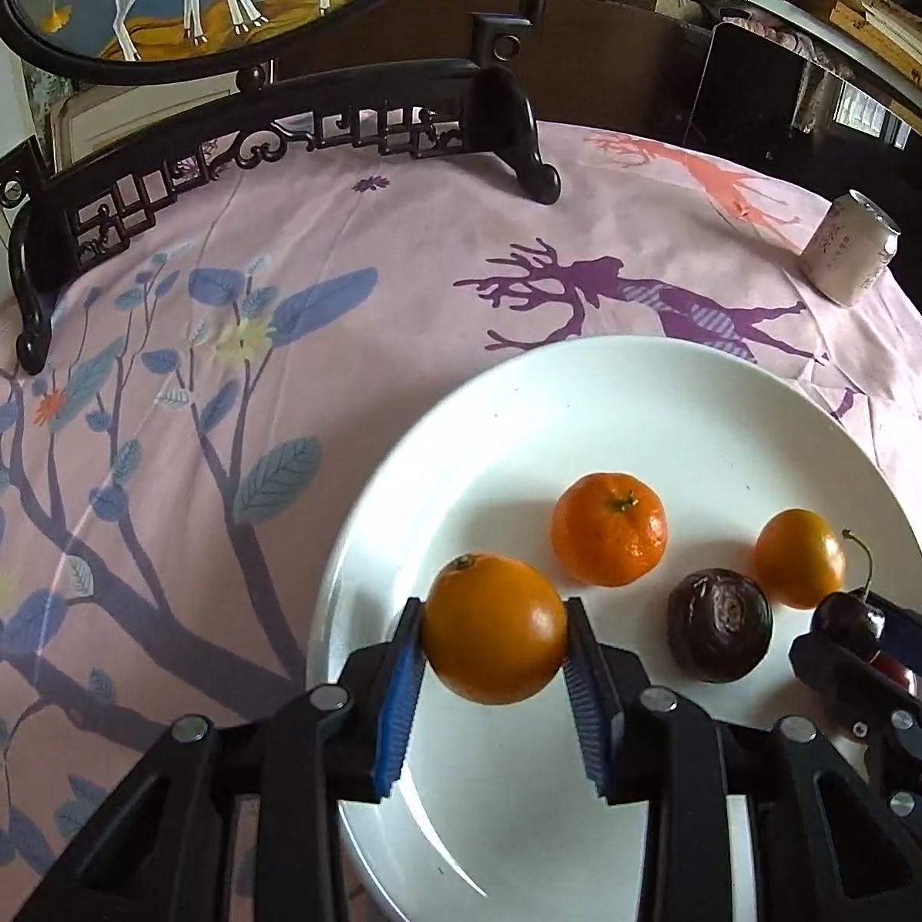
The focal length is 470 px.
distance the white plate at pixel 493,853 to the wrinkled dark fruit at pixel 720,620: 10.4 centimetres
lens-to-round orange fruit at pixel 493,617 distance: 10.0 centimetres
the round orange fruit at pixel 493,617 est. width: 3.4 centimetres
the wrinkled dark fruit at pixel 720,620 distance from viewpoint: 13.8 centimetres
